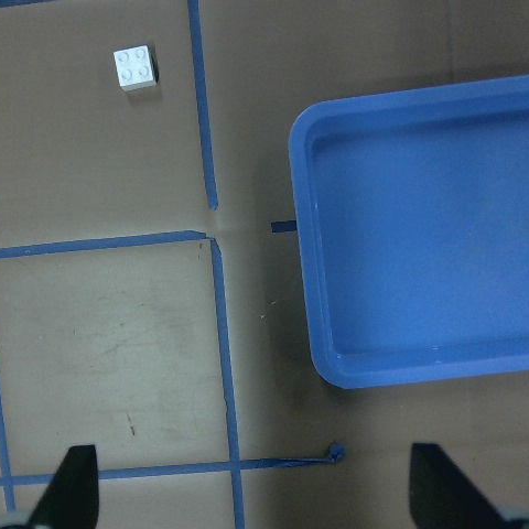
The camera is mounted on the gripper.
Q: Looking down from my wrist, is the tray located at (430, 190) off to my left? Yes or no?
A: no
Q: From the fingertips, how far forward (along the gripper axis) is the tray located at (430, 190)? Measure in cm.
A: approx. 34.2 cm
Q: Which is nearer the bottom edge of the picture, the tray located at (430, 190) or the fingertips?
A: the fingertips
